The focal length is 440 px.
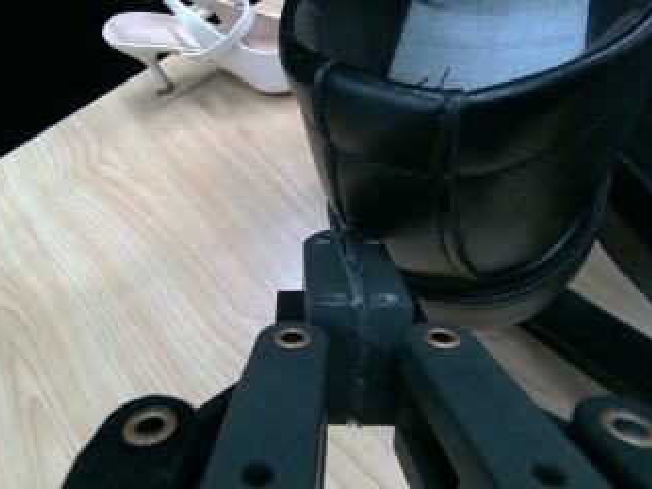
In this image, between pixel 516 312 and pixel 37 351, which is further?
pixel 37 351

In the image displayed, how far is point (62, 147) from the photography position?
1.293ft

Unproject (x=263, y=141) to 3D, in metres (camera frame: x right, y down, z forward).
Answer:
(-0.050, -0.082, 0.351)

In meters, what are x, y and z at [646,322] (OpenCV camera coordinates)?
(0.159, 0.039, 0.226)

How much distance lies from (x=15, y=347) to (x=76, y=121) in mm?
234

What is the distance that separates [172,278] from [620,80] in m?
0.268

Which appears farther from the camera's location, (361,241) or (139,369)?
(139,369)

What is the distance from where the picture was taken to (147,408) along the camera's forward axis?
2.32 inches

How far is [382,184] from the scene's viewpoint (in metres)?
0.084

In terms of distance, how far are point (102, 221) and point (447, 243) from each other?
1.015 feet

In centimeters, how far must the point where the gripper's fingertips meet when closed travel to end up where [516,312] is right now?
6.1

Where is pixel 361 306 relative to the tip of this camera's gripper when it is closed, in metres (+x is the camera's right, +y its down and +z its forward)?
(0.003, 0.003, -0.032)

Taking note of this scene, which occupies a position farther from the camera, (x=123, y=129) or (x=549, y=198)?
(x=123, y=129)

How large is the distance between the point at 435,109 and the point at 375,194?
0.96 inches

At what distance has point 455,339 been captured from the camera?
75mm

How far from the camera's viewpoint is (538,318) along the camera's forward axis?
22.6 centimetres

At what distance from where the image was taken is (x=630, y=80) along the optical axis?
0.233ft

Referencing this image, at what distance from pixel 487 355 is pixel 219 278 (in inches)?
9.16

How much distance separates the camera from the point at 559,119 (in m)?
0.069

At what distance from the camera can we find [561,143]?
0.090 meters

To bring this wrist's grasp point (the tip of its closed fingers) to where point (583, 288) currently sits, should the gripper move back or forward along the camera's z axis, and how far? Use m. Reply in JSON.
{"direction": "forward", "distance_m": 0.129}

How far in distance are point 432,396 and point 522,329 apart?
7.59 inches

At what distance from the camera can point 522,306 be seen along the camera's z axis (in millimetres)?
136

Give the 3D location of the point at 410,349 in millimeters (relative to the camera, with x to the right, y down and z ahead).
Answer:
(14, 17, 73)

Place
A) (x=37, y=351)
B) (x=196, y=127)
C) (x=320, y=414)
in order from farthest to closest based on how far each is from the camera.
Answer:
(x=196, y=127)
(x=37, y=351)
(x=320, y=414)

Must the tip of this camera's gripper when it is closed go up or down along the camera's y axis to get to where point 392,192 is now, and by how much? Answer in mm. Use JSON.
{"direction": "up", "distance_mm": 18}

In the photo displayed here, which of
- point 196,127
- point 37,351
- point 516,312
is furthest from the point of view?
point 196,127
